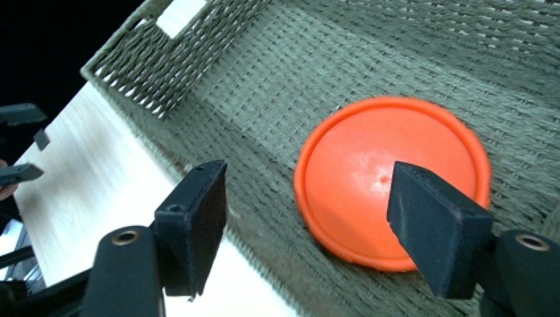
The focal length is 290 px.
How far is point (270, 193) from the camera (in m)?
0.288
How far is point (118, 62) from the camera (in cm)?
30.0
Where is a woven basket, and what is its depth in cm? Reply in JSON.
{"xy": [225, 91], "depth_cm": 36.0}
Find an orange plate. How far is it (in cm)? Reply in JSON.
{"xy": [386, 130], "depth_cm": 24.7}
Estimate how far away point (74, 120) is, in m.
0.475
